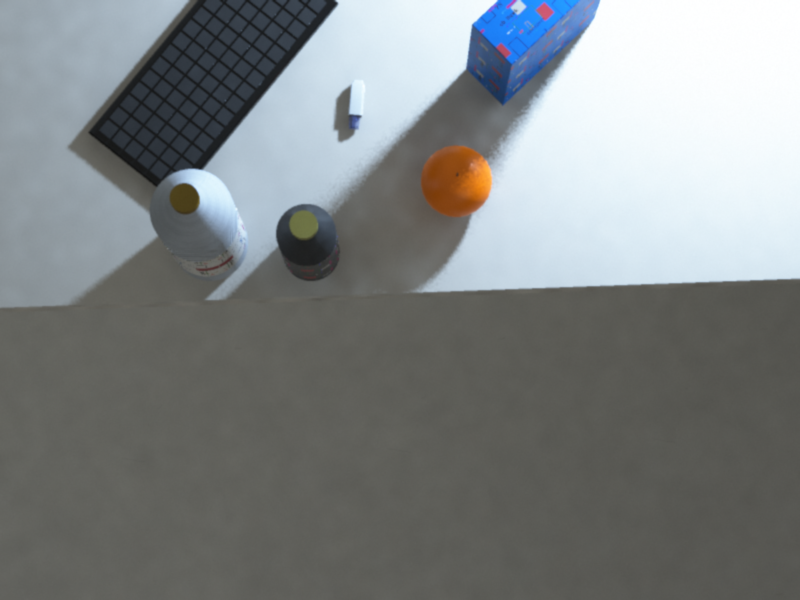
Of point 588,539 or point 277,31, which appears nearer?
point 277,31

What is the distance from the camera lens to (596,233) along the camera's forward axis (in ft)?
8.391

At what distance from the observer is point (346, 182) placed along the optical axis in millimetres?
2565

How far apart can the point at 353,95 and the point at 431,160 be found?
130mm

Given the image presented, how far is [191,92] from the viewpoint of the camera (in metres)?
2.564

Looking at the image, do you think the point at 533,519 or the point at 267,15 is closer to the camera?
the point at 267,15

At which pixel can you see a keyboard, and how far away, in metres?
(205, 82), 2.562 metres

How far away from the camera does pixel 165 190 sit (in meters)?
2.300

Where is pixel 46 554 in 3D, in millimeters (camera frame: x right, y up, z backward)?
(-528, -380, -3302)

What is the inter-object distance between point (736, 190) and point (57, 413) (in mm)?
1223

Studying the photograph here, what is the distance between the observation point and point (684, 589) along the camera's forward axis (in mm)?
3296

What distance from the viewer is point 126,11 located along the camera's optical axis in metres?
2.590

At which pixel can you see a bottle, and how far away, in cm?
[199,224], 228.6 cm

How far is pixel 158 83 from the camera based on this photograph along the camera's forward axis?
8.416 feet

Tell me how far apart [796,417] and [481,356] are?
0.483m

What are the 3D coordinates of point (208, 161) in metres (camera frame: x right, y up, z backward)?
(-0.222, 0.161, -2.560)

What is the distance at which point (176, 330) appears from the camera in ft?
10.972

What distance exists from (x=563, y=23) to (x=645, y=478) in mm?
1078
